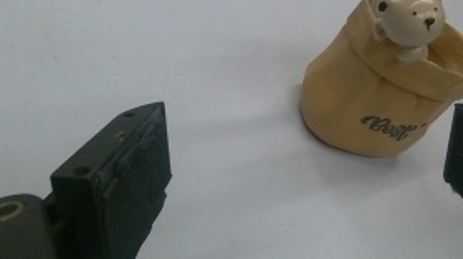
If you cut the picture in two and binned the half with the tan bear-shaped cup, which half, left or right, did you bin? right
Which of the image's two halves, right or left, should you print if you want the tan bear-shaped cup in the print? right
